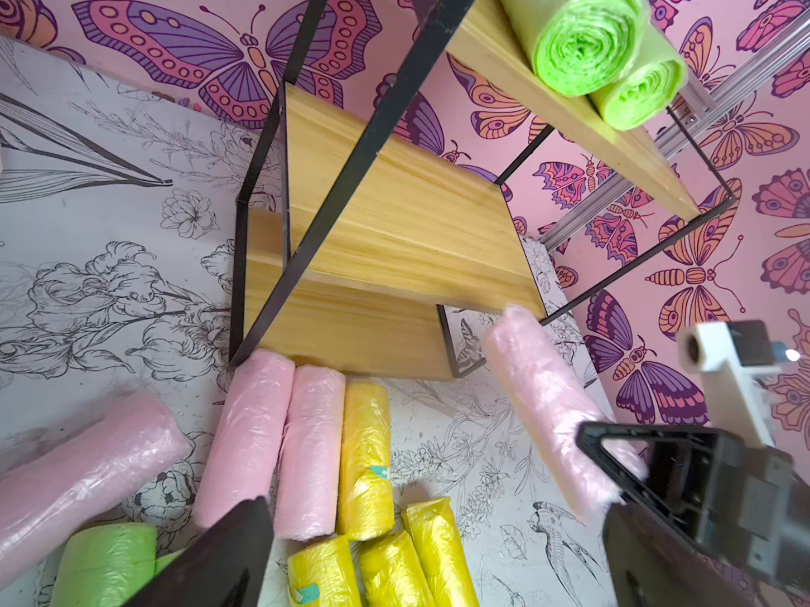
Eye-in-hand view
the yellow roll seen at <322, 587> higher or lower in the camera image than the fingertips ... lower
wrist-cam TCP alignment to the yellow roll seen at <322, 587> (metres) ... left: 0.09, down: 0.23
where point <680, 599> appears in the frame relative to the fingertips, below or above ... below
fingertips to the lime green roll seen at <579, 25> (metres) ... right: 0.07, up: 0.12, forward: 0.15
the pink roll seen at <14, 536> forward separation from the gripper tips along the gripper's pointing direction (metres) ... 0.08
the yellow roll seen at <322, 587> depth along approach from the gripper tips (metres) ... 0.11
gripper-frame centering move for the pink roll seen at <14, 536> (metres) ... left: 0.25, down: 0.12
